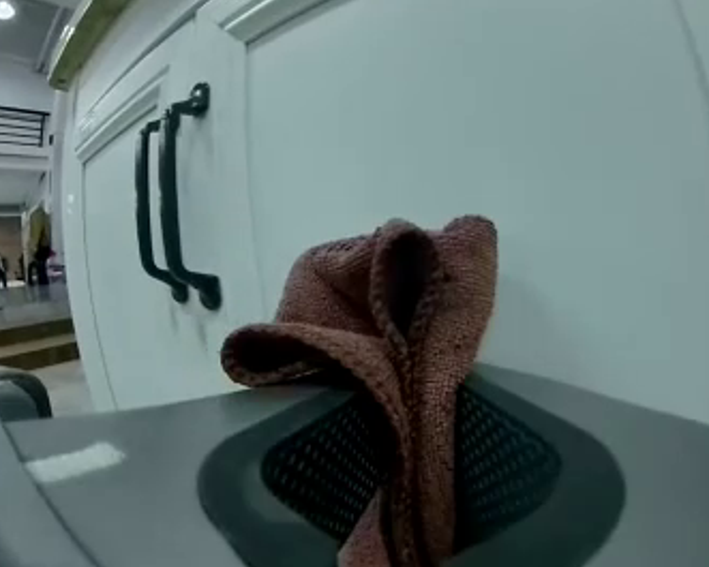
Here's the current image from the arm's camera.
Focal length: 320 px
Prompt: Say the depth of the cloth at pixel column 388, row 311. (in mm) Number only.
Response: 97

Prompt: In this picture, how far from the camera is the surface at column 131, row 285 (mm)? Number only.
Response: 261

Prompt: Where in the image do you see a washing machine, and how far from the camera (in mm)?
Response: Not in the image.

